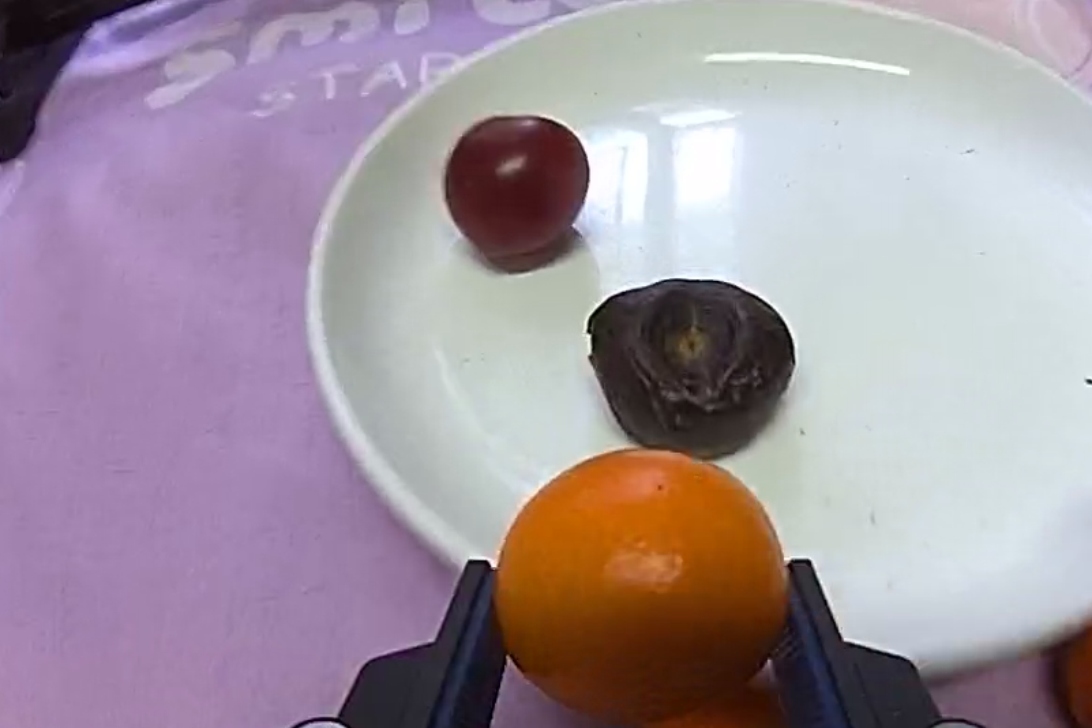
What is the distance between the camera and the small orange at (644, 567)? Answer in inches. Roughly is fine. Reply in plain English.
From where the picture was taken, the small orange at (644, 567) is about 4 in away.

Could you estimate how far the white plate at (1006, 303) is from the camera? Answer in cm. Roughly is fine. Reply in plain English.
The camera sees the white plate at (1006, 303) at a depth of 22 cm.

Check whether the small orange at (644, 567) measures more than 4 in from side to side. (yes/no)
No.

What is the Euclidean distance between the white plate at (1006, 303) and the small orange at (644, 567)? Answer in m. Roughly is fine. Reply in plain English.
The direct distance between the white plate at (1006, 303) and the small orange at (644, 567) works out to 0.17 m.

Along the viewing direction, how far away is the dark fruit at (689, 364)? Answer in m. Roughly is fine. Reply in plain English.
The z-distance from the camera to the dark fruit at (689, 364) is 0.19 m.

